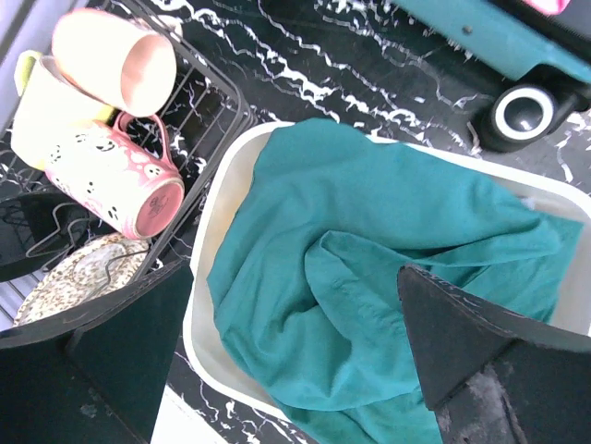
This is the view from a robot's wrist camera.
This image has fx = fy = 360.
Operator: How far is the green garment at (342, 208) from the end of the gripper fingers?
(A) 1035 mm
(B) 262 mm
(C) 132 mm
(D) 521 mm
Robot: (C) 132 mm
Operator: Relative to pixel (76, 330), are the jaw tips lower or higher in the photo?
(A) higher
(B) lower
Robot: (A) higher
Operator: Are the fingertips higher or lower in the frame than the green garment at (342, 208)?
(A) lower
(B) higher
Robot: (A) lower
